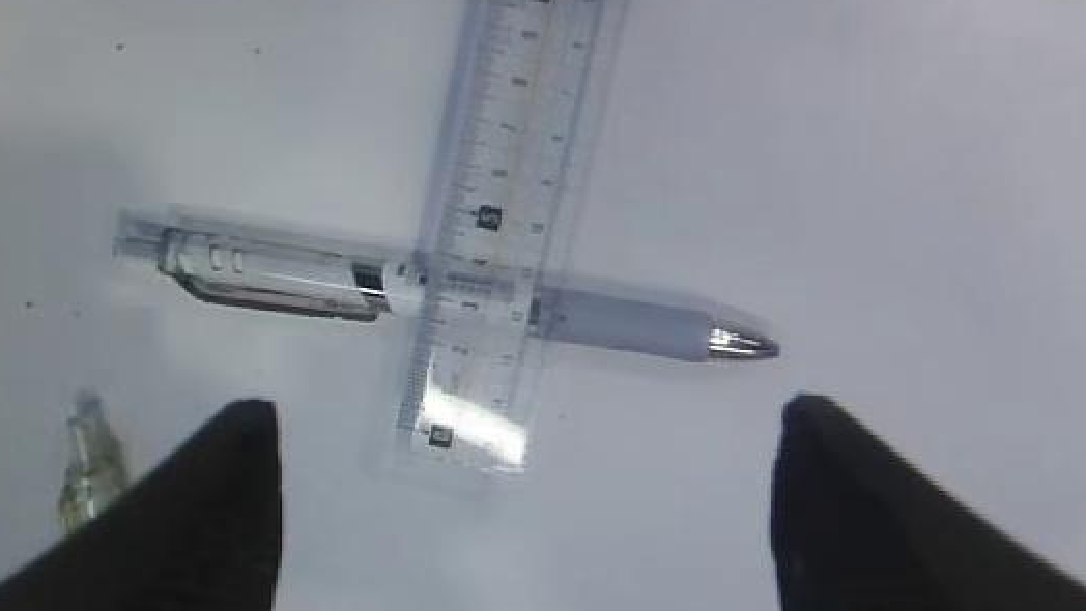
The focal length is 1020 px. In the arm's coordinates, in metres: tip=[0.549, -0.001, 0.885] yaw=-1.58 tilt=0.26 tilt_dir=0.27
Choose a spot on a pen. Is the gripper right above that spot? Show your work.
Pen: pixel (224, 268)
Going straight down, the gripper lands at: (556, 292)
Error right in the image: about -0.072 m
Error up in the image: about 0.005 m
Image right, in the arm's axes = (cos(yaw), sin(yaw)) = (cos(-1.58), sin(-1.58)) = (-0.009, -1.000)
Image up, in the arm's axes = (-sin(yaw), cos(yaw)) = (1.000, -0.009)
Move = error right * image right + error up * image up = -0.072 * (-0.009, -1.000) + 0.005 * (1.000, -0.009) = (0.006, 0.072) m
Goal = tip + move = (0.549, -0.001) + (0.006, 0.072) = (0.555, 0.071) m
Length of the move = sqrt(0.006^2 + 0.072^2) = 0.072 m
Lined up (within 0.02 m)? 0.072 >= 0.02, so no
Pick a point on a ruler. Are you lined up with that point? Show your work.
Ruler: pixel (546, 17)
Going straight down, the gripper lands at: (556, 292)
Error right in the image: about -0.003 m
Error up in the image: about 0.059 m
Image right, in the arm's axes = (cos(yaw), sin(yaw)) = (cos(-1.58), sin(-1.58)) = (-0.009, -1.000)
Image up, in the arm's axes = (-sin(yaw), cos(yaw)) = (1.000, -0.009)
Move = error right * image right + error up * image up = -0.003 * (-0.009, -1.000) + 0.059 * (1.000, -0.009) = (0.059, 0.002) m
Goal = tip + move = (0.549, -0.001) + (0.059, 0.002) = (0.608, 0.001) m
Length of the move = sqrt(0.059^2 + 0.002^2) = 0.059 m
Lined up (within 0.02 m)? 0.059 >= 0.02, so no
